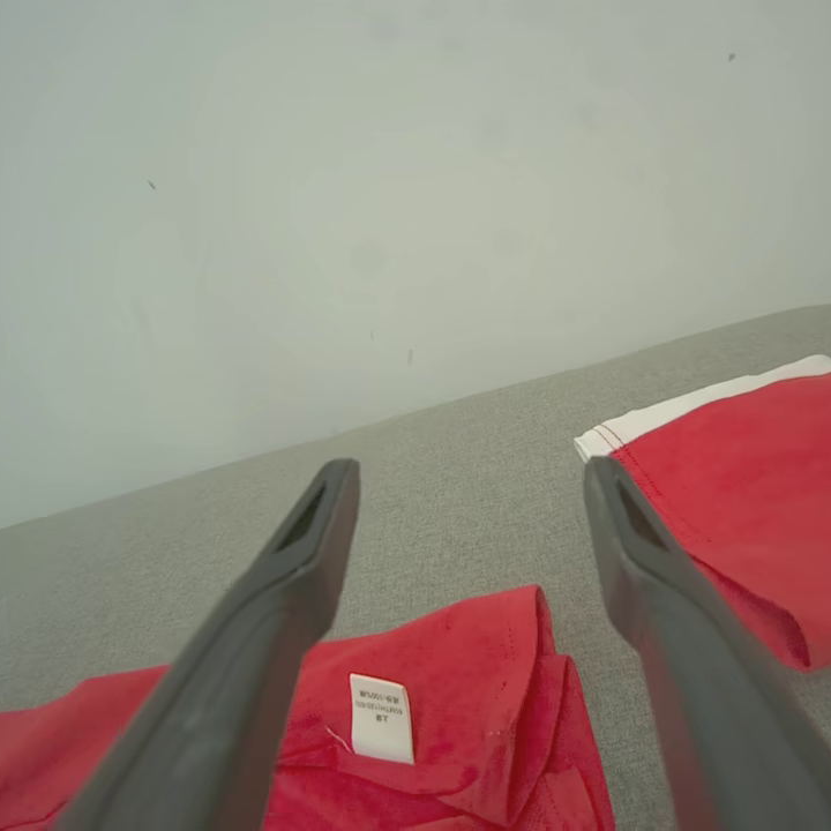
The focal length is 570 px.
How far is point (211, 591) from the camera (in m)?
0.336
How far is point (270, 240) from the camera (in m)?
0.575
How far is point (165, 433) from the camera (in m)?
0.670
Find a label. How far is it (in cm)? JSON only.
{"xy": [380, 696], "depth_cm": 21.5}
